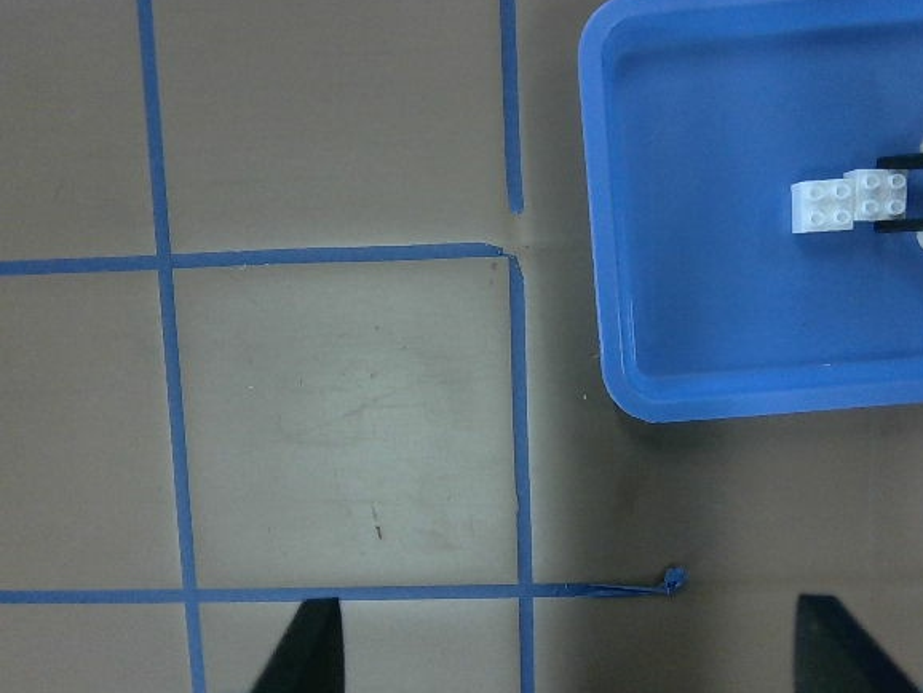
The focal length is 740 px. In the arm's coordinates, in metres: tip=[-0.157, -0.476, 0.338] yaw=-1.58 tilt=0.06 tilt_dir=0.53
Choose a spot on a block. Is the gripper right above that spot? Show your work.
Block: pixel (821, 203)
Where the gripper would land: (552, 389)
Gap right in the picture ≈ 0.170 m
Gap up in the picture ≈ 0.119 m
Picture right, in the arm's axes = (cos(yaw), sin(yaw)) = (cos(-1.58), sin(-1.58)) = (-0.009, -1.000)
Picture up, in the arm's axes = (-sin(yaw), cos(yaw)) = (1.000, -0.009)
Move = gap right · picture right + gap up · picture up = 0.170 · (-0.009, -1.000) + 0.119 · (1.000, -0.009) = (0.117, -0.171) m
Target = tip + move = (-0.157, -0.476) + (0.117, -0.171) = (-0.040, -0.647) m
Length of the move = √(0.117² + (-0.171)²) = 0.207 m
Lined up (within 0.02 m)? 0.207 ≥ 0.02, so no
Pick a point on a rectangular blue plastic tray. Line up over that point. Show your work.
Rectangular blue plastic tray: pixel (728, 95)
Where the gripper would land: (552, 389)
Gap right in the picture ≈ 0.116 m
Gap up in the picture ≈ 0.191 m
Picture right, in the arm's axes = (cos(yaw), sin(yaw)) = (cos(-1.58), sin(-1.58)) = (-0.009, -1.000)
Picture up, in the arm's axes = (-sin(yaw), cos(yaw)) = (1.000, -0.009)
Move = gap right · picture right + gap up · picture up = 0.116 · (-0.009, -1.000) + 0.191 · (1.000, -0.009) = (0.190, -0.118) m
Target = tip + move = (-0.157, -0.476) + (0.190, -0.118) = (0.033, -0.594) m
Length of the move = √(0.190² + (-0.118)²) = 0.224 m
Lined up to begin with (within 0.02 m)? 0.224 ≥ 0.02, so no
